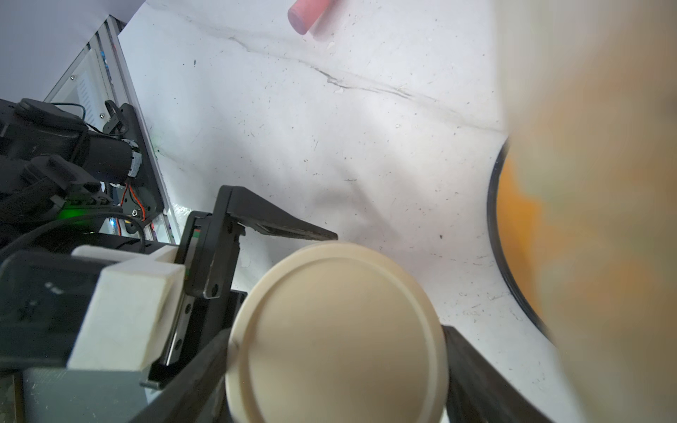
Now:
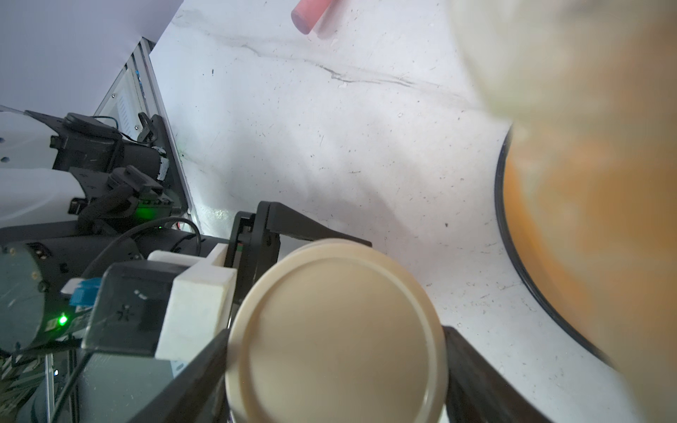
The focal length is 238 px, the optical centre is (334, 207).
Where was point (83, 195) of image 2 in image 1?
moved
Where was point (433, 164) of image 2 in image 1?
[429, 177]
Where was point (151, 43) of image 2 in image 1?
[121, 23]
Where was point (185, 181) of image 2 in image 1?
[161, 178]
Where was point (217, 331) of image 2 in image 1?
moved
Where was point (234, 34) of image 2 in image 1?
[220, 24]
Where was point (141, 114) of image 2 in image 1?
[108, 102]
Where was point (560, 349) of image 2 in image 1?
[543, 355]
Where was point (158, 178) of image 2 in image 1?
[128, 174]
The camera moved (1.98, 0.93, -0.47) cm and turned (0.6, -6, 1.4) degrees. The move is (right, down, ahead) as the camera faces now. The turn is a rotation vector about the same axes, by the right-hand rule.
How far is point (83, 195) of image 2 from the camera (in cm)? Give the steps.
In image 1: it moved, so can't triangulate
Estimated depth ≈ 19.0 cm
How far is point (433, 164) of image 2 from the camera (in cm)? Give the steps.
In image 1: (429, 177)
Lens distortion: small
Corrected for the turn = (429, 177) rotated by (-0.6, 6, -1.4) degrees = (458, 175)
Shift in x = 458 − 433 = 25 px
Pixels from centre = 458 − 334 = 124 px
Depth = (focal length × move right − pixels from centre × move ahead) / shift = (238 × 1.98 − 124 × (-0.47)) / 25 = (471.24 − (-58.28)) / 25 = 529.52 / 25 = 21.2 cm
